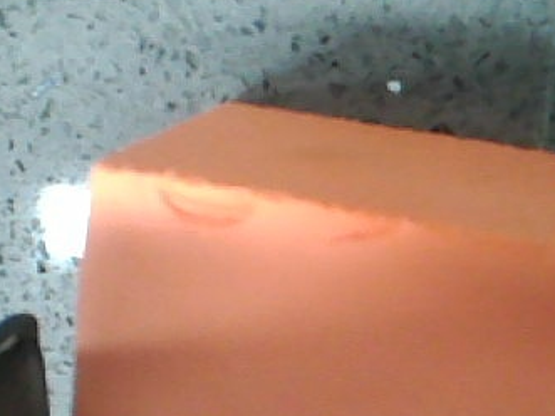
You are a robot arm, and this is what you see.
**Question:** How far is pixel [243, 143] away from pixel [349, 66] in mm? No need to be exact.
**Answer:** Around 40 mm, point to point.

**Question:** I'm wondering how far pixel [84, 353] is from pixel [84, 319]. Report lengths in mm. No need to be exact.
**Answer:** They're about 4 mm apart.

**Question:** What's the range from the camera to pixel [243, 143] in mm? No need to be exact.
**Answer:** Around 115 mm.

